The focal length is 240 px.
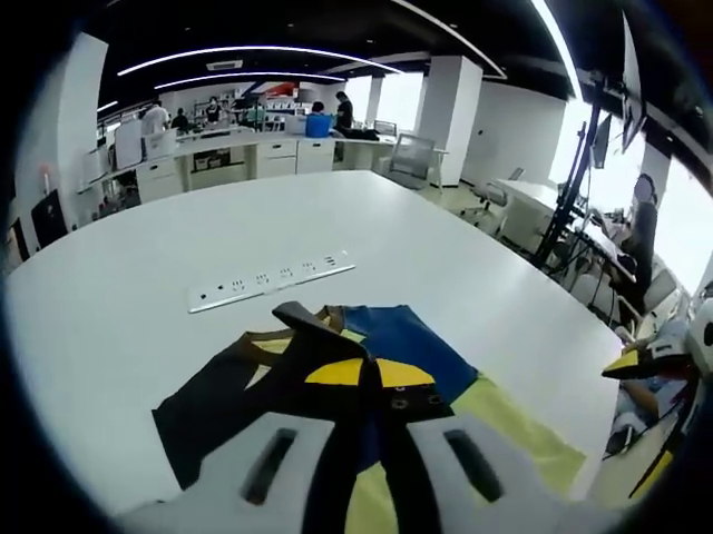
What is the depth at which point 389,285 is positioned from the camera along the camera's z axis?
38.8 cm

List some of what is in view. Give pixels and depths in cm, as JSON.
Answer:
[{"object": "white power strip", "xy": [272, 282], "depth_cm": 35.1}]

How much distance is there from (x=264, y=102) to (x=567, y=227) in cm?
571.0

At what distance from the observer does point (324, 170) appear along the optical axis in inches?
88.31

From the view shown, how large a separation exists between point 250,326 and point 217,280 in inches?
4.63

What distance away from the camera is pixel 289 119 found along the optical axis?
2.260 m

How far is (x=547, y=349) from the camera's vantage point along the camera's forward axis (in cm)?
29.4

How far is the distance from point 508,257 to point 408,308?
0.379m

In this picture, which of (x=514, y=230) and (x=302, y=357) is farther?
(x=514, y=230)

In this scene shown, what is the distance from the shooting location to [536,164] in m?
3.213

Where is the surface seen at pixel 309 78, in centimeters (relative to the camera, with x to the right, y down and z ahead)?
(-167.0, -535.7, 511.4)

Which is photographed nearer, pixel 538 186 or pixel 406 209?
pixel 406 209

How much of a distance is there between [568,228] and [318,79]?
24.175 ft

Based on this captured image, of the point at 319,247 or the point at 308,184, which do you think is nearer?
the point at 319,247

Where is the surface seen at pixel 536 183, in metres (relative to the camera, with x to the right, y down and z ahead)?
(3.122, -1.484, 3.333)

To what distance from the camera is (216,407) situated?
0.564 feet

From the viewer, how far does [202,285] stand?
0.313 meters

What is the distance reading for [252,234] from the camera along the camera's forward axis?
1.504ft
